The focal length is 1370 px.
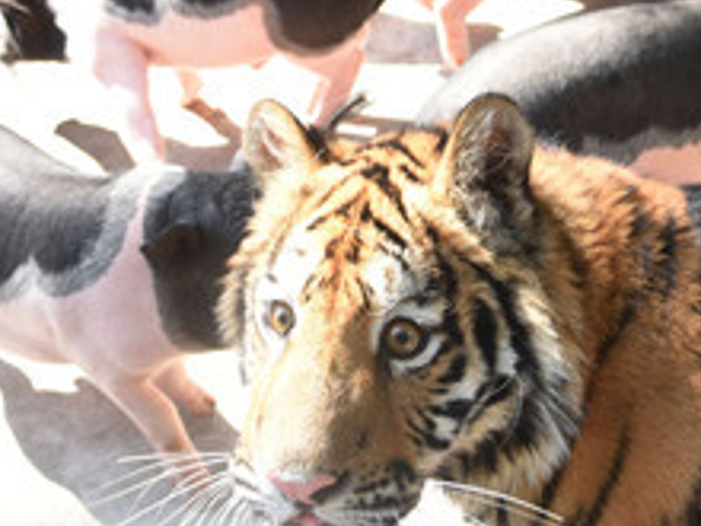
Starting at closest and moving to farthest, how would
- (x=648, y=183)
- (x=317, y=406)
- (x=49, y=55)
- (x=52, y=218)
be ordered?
(x=317, y=406), (x=648, y=183), (x=52, y=218), (x=49, y=55)

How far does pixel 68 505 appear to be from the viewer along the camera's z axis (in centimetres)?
301

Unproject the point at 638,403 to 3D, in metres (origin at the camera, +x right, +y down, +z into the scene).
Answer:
(0.38, 0.19, 1.92)

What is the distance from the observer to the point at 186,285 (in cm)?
278

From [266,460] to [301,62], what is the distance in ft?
7.67

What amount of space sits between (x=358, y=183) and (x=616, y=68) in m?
1.32

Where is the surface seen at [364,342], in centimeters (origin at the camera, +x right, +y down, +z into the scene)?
(2, 10, 182)

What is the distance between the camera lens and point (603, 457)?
1.93 m

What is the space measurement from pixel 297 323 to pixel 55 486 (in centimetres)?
140

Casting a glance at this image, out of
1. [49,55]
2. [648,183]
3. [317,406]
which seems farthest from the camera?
[49,55]

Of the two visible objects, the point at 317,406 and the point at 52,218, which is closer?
the point at 317,406

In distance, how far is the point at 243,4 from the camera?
3789mm

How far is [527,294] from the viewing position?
186 cm

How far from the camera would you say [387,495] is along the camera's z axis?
6.03ft

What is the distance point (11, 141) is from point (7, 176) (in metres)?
0.20

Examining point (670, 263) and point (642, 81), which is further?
point (642, 81)

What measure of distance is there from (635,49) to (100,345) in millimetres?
1359

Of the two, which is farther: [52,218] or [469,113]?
[52,218]

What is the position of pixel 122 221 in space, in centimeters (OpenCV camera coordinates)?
(-49, -9, 289)

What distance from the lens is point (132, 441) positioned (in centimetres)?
317

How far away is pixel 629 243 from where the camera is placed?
6.52 ft

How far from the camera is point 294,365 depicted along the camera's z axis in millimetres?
1825

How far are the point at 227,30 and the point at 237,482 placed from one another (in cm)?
218
